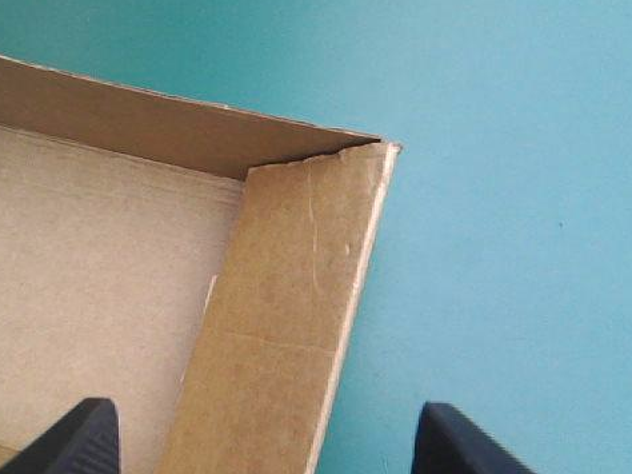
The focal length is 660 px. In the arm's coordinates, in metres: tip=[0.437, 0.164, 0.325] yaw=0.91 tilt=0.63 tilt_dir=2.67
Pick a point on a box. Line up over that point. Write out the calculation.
Box: at (56, 238)
Spot straight below the gripper: (305, 446)
Gap right in the picture ≈ -0.150 m
Gap up in the picture ≈ 0.113 m
Picture right, in the arm's axes = (cos(yaw), sin(yaw)) = (cos(0.91), sin(0.91)) = (0.614, 0.790)
Picture up, in the arm's axes = (-sin(yaw), cos(yaw)) = (-0.790, 0.614)
Move = gap right · picture right + gap up · picture up = -0.150 · (0.614, 0.790) + 0.113 · (-0.790, 0.614) = (-0.181, -0.049) m
New position = tip + move = (0.437, 0.164) + (-0.181, -0.049) = (0.256, 0.115) m
Length of the move = √((-0.181)² + (-0.049)²) = 0.188 m
Already lined up (within 0.02 m)? 0.188 ≥ 0.02, so no
